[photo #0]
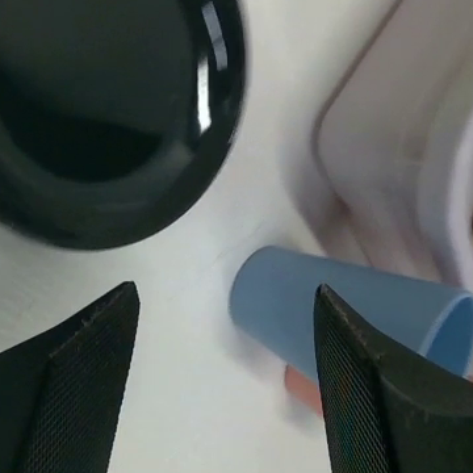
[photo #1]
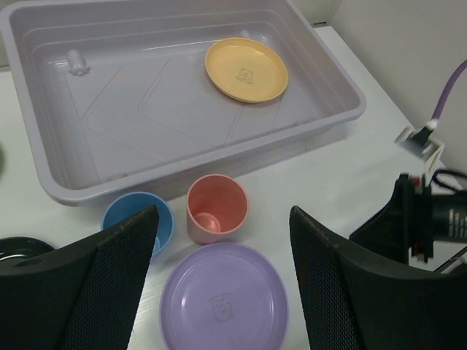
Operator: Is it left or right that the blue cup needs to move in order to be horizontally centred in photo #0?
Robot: left
